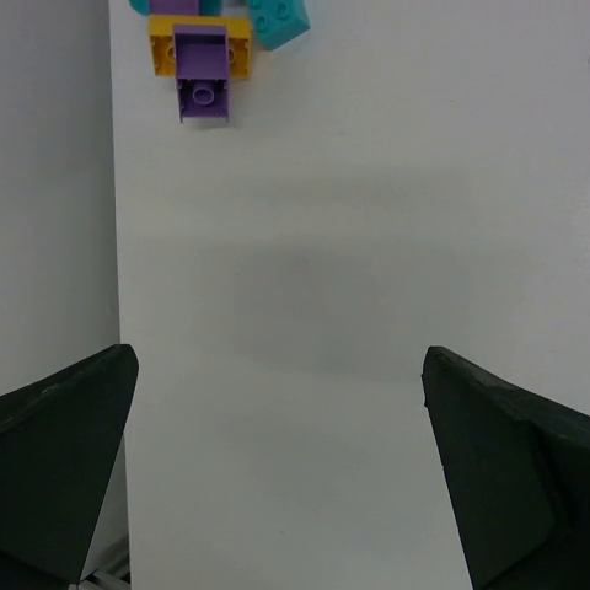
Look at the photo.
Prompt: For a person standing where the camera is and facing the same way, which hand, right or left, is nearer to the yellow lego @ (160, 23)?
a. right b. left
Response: b.

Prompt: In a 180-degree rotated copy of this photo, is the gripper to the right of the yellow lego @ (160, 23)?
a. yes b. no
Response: b.

